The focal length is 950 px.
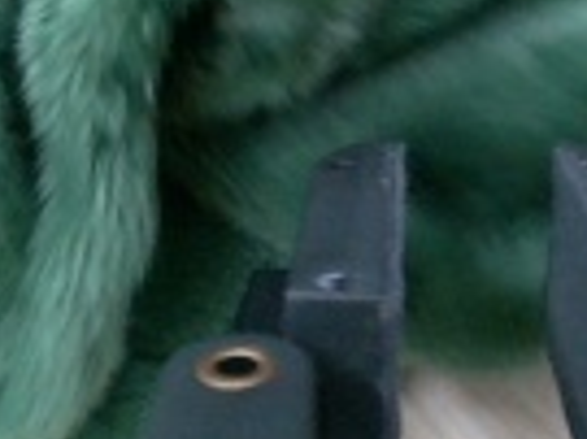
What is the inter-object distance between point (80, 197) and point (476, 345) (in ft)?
0.178

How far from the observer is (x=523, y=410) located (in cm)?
14.2

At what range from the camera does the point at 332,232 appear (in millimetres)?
85

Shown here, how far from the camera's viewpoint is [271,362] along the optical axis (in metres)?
0.071

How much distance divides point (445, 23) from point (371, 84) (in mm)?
12

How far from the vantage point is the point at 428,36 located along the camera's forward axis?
0.381ft

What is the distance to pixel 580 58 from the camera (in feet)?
0.374

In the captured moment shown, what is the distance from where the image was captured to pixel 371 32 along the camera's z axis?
4.41 inches

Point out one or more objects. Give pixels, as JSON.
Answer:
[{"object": "plush", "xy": [180, 36]}]

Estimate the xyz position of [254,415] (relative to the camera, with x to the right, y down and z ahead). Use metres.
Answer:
(-0.002, 0.013, 0.066)

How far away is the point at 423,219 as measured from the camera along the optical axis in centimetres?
11.9

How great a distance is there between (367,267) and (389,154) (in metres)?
0.029

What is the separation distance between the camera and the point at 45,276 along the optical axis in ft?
0.329

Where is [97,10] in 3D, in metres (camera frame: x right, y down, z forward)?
(-0.020, -0.021, 0.097)
